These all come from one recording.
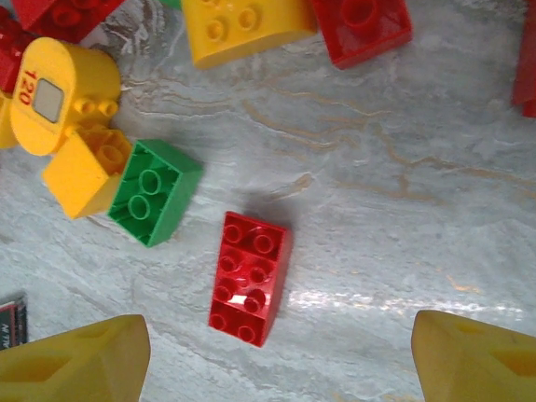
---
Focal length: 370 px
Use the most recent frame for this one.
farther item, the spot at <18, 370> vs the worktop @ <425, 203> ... The worktop @ <425, 203>.
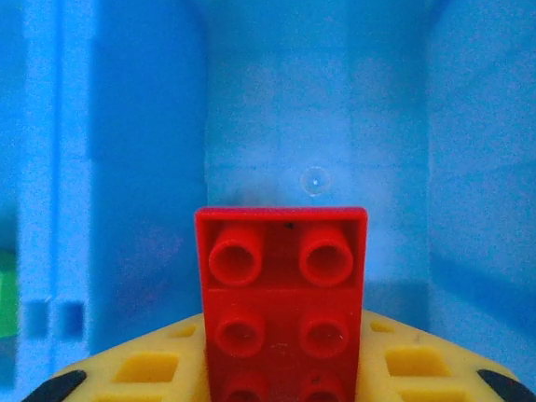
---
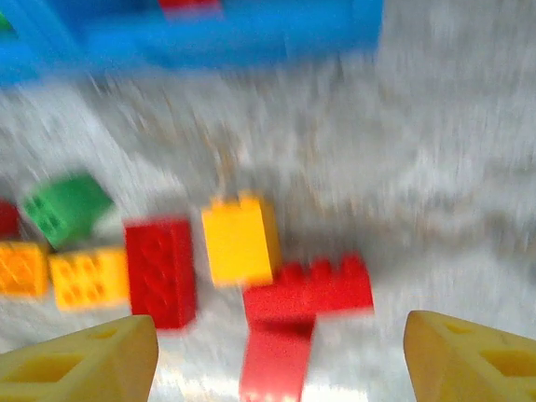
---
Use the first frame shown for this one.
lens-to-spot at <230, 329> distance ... 187 mm.
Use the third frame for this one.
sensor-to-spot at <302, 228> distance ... 210 mm.
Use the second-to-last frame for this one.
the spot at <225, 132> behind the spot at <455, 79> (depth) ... 47 mm.
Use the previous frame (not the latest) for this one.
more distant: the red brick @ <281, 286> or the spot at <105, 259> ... The spot at <105, 259>.
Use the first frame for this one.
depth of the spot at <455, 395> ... 73 mm.
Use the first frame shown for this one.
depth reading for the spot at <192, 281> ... 215 mm.
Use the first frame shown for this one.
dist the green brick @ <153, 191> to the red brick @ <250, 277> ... 66 mm.
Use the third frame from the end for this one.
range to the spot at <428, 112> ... 152 mm.
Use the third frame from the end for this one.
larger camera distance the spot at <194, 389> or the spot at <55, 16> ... The spot at <194, 389>.
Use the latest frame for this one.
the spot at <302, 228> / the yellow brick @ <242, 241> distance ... 42 mm.
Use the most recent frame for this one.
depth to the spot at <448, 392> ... 72 mm.
